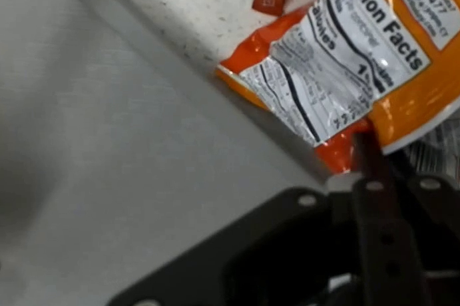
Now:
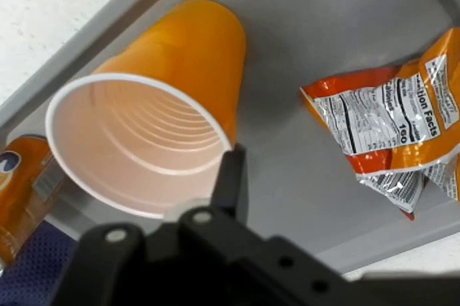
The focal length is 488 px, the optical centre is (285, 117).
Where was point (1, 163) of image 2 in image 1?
out of view
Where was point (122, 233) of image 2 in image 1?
on the gripper
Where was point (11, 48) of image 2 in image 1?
out of view
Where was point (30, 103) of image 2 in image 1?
out of view
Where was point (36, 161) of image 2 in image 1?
out of view
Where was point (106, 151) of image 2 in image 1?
out of view
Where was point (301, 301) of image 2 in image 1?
on the gripper
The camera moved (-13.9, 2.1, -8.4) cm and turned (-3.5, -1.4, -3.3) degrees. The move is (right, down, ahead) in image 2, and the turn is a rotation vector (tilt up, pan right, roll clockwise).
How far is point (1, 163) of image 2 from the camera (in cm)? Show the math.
In image 1: out of view, so can't triangulate
Depth by eye: about 38.1 cm
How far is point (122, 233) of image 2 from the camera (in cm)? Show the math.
In image 1: it moves with the camera, so can't triangulate
Depth by eye: about 10.8 cm
